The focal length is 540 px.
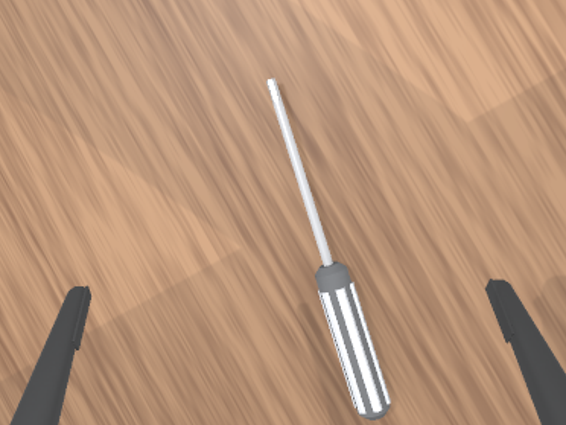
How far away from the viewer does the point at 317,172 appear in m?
0.24

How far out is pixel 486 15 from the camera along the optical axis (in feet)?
0.73

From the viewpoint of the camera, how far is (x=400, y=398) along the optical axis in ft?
0.83

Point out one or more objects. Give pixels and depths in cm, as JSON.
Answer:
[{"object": "screwdriver", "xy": [340, 299], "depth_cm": 23.6}]

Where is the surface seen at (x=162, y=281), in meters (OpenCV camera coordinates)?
(-0.060, 0.033, 0.268)

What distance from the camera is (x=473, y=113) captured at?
229mm

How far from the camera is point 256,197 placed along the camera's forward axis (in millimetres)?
252

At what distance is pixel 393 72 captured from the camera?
0.23m

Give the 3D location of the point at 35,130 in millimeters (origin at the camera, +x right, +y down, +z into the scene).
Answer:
(-126, -42, 269)

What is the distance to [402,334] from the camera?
24.9cm

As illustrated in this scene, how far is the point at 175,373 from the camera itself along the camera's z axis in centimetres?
27.3
